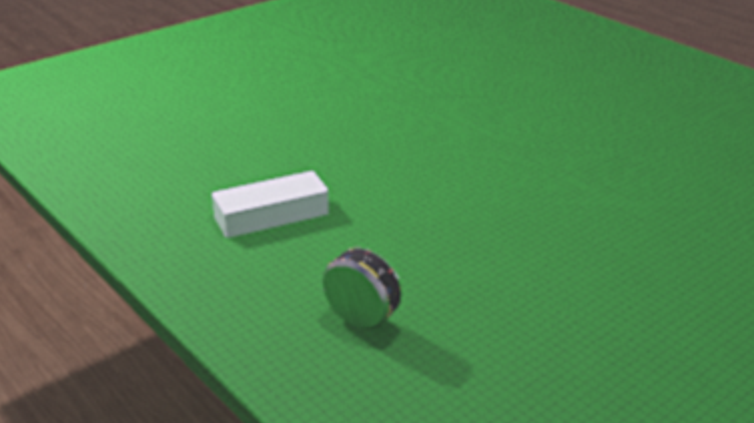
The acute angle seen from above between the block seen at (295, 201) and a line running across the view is 25°.
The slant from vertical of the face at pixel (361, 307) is 0°.
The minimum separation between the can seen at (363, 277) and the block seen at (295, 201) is 0.171 meters.
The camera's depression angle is 32°.
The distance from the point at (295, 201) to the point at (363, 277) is 0.240 meters.
